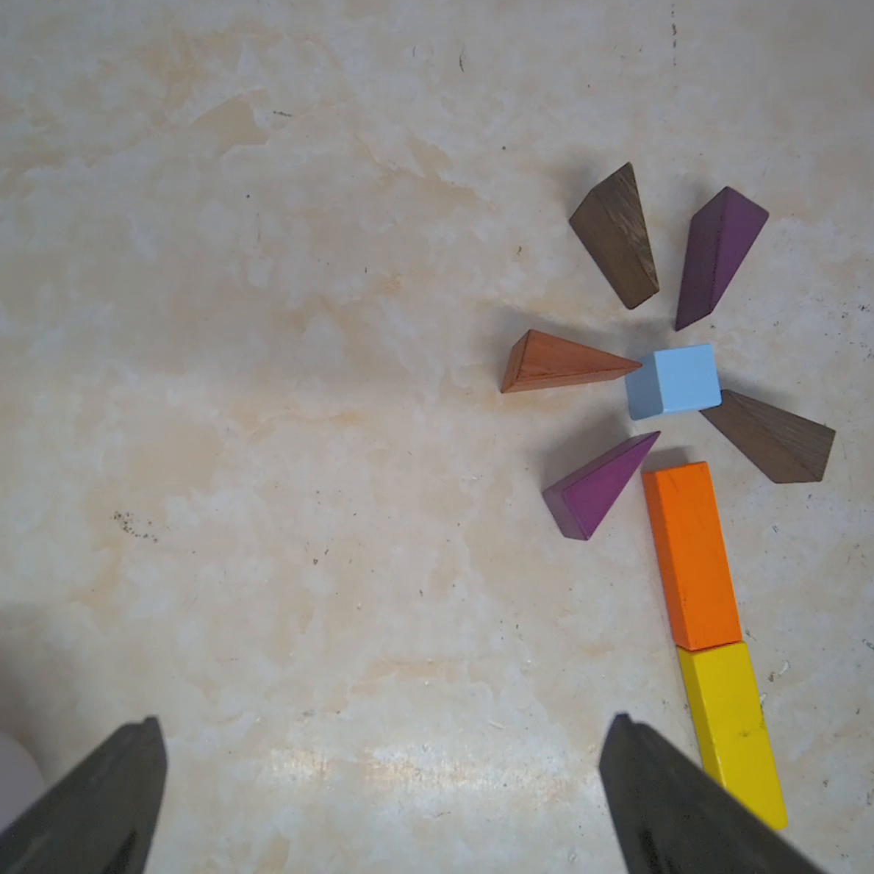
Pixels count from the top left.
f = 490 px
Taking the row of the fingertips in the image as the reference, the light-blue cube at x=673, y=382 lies above it.
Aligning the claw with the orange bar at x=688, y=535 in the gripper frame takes 16 centimeters to the right and 6 centimeters down.
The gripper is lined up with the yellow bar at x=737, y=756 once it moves 19 centimeters to the right and 15 centimeters down.
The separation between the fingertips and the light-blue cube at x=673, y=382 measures 23 centimeters.
